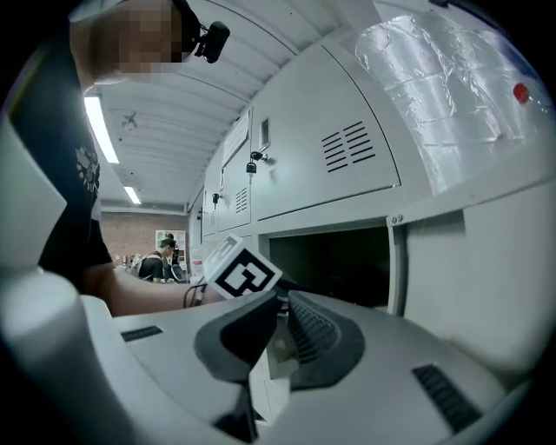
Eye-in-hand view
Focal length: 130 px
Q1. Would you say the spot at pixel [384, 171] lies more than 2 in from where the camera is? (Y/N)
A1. Y

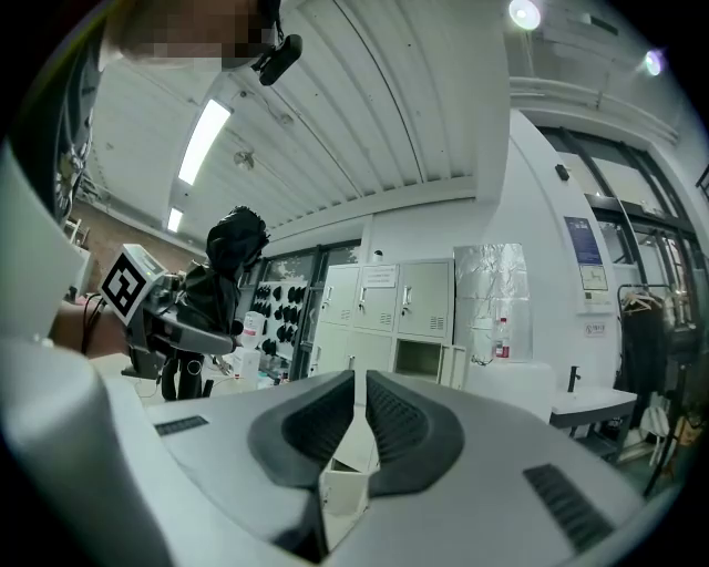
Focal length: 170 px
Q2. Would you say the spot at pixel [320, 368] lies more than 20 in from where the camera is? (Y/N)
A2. Y

